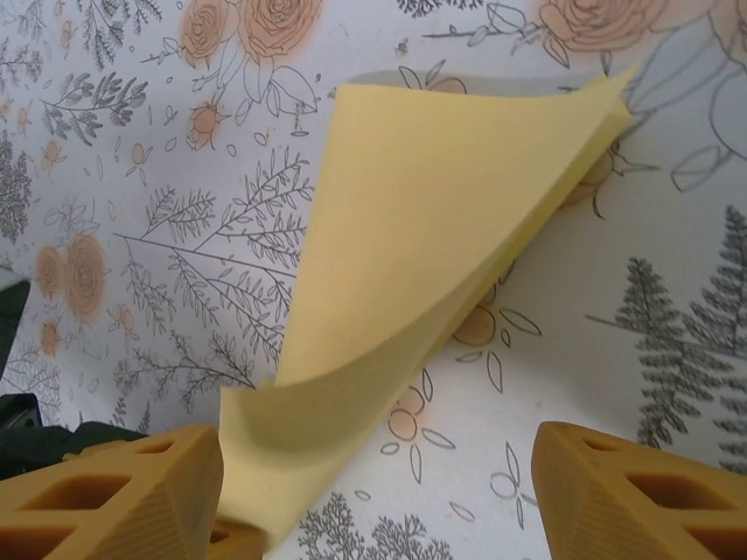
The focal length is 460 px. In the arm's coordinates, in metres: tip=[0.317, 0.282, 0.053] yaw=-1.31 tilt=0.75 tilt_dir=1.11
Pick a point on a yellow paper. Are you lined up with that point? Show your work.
Yellow paper: at (445, 160)
Where the gripper would land if lowered vertically: (457, 405)
Offset right in the image ≈ 0.002 m
Offset up in the image ≈ 0.065 m
Image right, in the arm's axes = (cos(yaw), sin(yaw)) = (cos(-1.31), sin(-1.31)) = (0.258, -0.966)
Image up, in the arm's axes = (-sin(yaw), cos(yaw)) = (0.966, 0.258)
Move = offset right · image right + offset up · image up = 0.002 · (0.258, -0.966) + 0.065 · (0.966, 0.258) = (0.063, 0.015) m
New position = tip + move = (0.317, 0.282) + (0.063, 0.015) = (0.380, 0.297) m
Distance to move = √(0.063² + 0.015²) = 0.065 m
Lined up (within 0.02 m)? 0.065 ≥ 0.02, so no
